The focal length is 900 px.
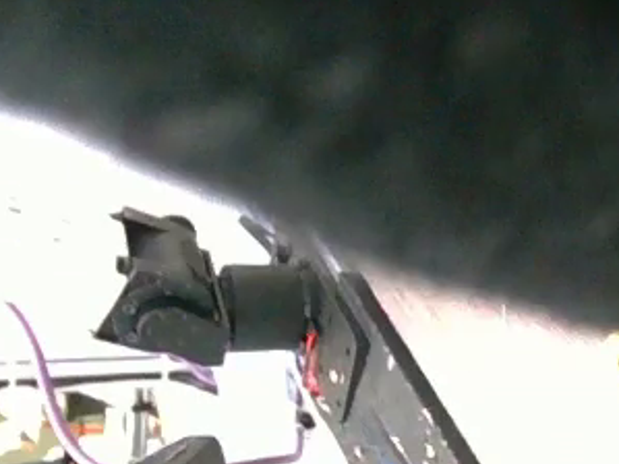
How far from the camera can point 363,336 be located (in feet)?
1.867

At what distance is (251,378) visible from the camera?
85.4 centimetres

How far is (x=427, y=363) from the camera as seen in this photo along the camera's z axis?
0.486 m

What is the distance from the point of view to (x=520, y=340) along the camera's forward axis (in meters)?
0.391

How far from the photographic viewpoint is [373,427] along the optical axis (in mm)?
555

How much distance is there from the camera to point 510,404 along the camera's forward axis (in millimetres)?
398

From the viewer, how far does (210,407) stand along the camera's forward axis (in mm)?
1039

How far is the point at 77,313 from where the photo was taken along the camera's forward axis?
0.574 meters

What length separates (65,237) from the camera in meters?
0.561
